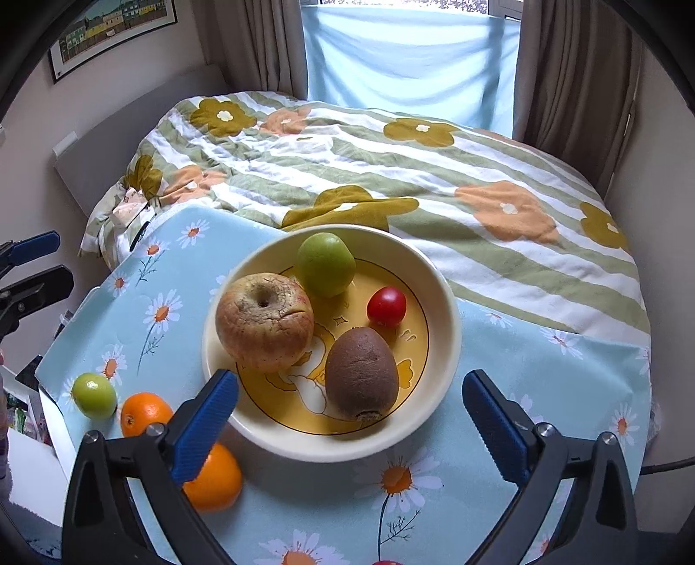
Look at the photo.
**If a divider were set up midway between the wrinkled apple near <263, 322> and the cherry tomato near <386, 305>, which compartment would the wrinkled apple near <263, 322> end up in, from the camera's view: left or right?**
Left

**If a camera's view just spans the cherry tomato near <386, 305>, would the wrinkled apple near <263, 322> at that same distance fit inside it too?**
No

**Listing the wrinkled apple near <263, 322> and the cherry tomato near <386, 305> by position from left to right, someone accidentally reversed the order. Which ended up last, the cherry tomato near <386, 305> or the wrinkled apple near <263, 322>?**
The wrinkled apple

